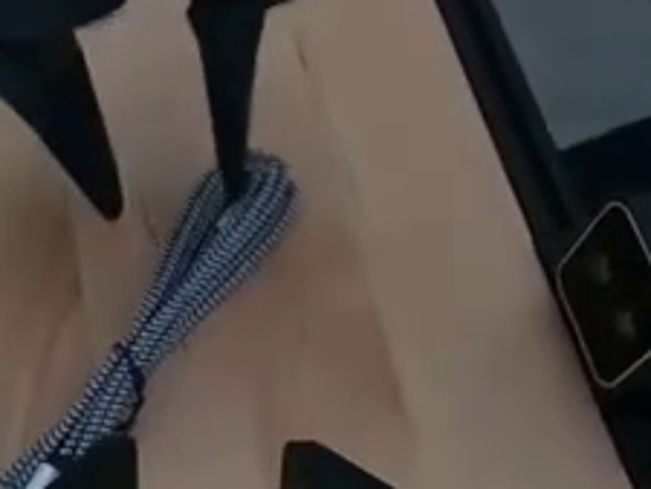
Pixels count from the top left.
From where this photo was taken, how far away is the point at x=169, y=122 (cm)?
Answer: Close to 34.6 cm.
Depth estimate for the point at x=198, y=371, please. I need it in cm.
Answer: Depth: 29.5 cm.
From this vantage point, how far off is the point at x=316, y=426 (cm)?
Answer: 29.0 cm, roughly.
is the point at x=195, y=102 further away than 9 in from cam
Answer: yes
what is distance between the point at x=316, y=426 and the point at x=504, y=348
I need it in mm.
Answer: approx 67 mm
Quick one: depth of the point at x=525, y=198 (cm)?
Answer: Estimated at 34.4 cm.
